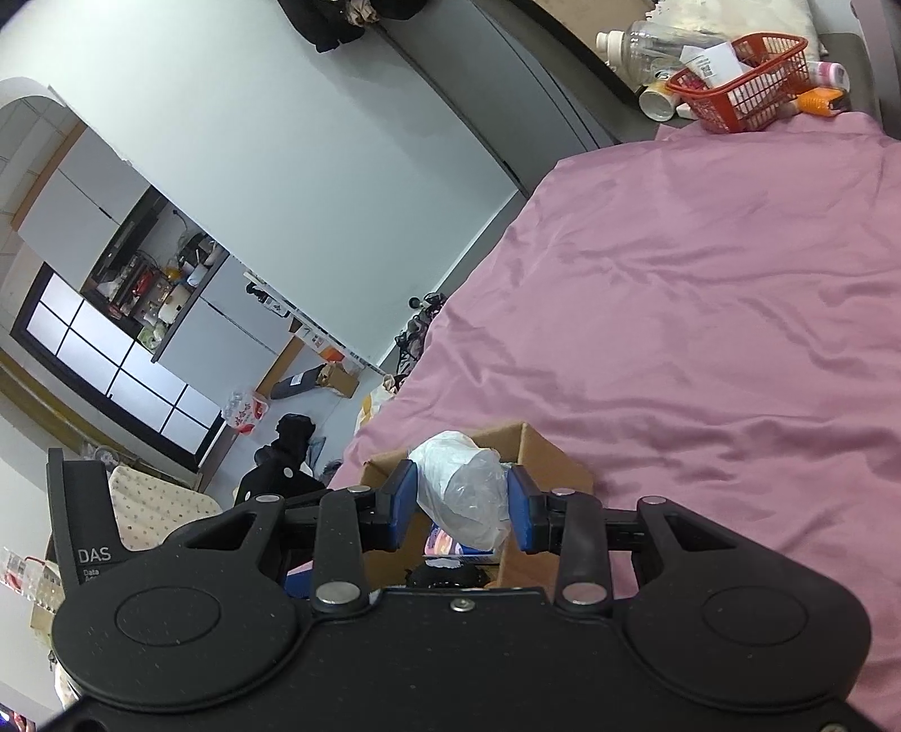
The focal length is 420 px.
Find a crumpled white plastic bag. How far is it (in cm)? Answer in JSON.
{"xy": [461, 483], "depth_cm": 13.1}
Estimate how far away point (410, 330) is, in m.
1.379
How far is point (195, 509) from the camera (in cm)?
71.4
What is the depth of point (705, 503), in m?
0.203
